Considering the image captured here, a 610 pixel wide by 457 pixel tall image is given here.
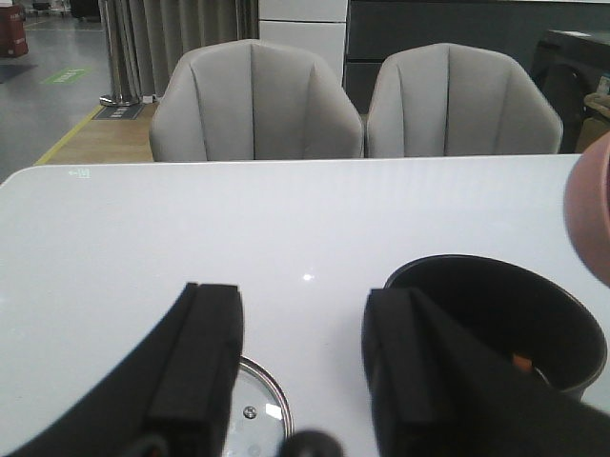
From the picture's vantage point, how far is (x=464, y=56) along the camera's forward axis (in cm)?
120.3

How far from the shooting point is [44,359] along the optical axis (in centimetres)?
44.4

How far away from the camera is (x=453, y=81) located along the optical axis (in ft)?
3.96

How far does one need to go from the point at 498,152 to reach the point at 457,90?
18.8 cm

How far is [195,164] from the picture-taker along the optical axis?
871 millimetres

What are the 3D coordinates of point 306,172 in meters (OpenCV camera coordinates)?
(0.001, -0.063, 0.856)

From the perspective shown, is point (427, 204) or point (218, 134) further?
point (218, 134)

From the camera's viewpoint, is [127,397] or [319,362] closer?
[127,397]

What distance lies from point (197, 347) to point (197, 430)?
0.02 m

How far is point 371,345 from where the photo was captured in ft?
0.34

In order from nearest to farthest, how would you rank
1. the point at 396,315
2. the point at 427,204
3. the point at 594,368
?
the point at 396,315, the point at 594,368, the point at 427,204

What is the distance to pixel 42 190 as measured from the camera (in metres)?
0.76

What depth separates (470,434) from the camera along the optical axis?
0.244 feet

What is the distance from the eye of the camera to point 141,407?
0.07 metres

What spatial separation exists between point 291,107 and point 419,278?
2.517 feet

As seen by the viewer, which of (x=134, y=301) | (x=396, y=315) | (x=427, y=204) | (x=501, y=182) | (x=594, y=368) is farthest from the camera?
(x=501, y=182)

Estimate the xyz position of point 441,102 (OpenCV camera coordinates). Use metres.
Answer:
(0.350, -0.271, 1.210)

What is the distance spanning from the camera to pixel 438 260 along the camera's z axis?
45.3 centimetres

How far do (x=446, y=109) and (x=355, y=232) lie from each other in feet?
2.25

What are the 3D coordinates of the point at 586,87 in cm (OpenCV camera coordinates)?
(113.6, -48.7, 190.8)

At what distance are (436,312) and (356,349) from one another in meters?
0.39

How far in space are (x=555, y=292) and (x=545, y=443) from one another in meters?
0.39

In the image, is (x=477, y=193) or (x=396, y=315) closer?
(x=396, y=315)
